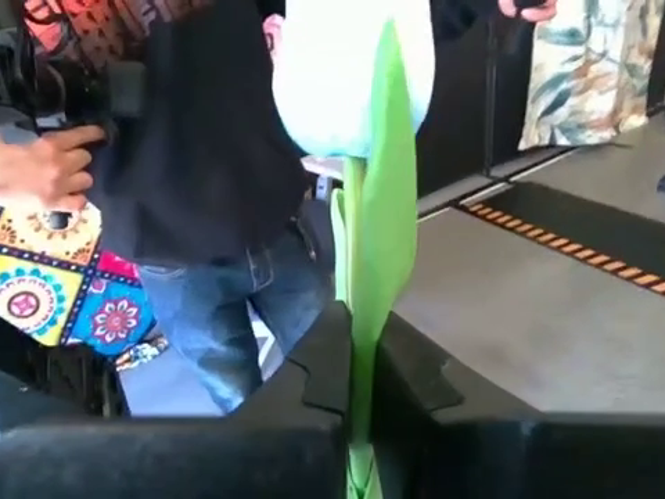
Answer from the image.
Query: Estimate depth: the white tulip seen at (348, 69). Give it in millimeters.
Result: ~82 mm
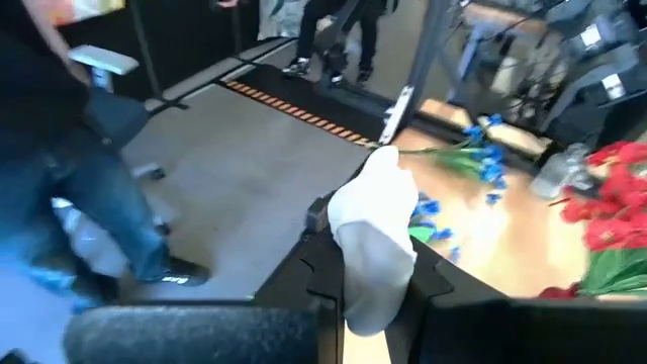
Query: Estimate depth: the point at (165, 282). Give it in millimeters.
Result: ~1390 mm
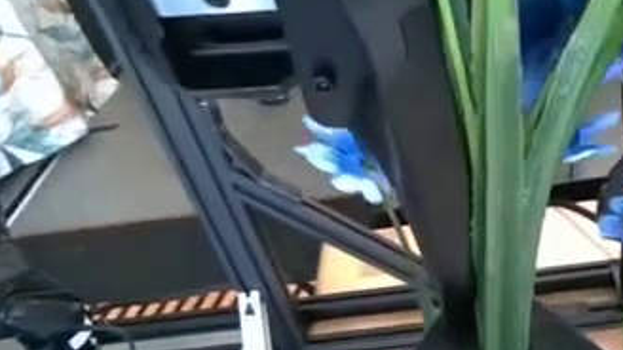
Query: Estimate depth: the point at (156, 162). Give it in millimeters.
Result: ~2798 mm
